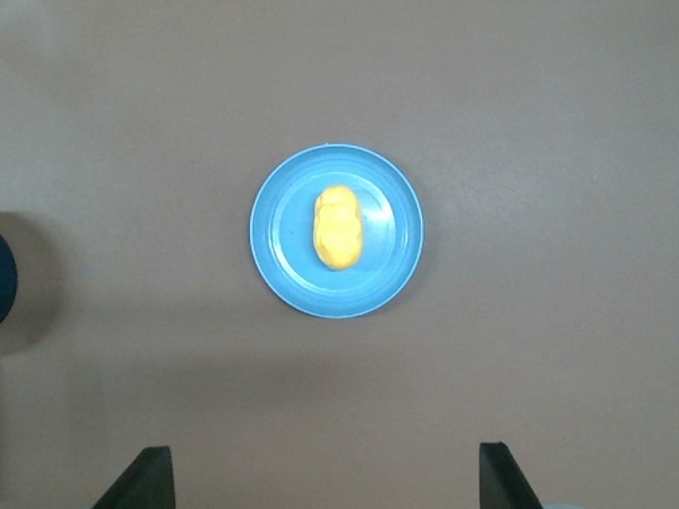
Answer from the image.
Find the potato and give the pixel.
335,226
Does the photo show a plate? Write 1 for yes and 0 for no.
1
